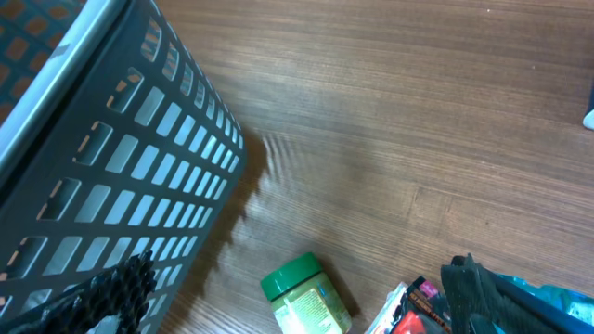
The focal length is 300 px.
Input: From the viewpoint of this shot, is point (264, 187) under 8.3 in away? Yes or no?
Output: no
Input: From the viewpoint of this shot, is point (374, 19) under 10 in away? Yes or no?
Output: no
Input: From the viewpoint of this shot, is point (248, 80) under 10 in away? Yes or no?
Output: no
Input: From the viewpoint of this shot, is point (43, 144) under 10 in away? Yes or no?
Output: yes
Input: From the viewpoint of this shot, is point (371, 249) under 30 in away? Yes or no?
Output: yes
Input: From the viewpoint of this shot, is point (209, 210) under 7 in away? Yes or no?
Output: no
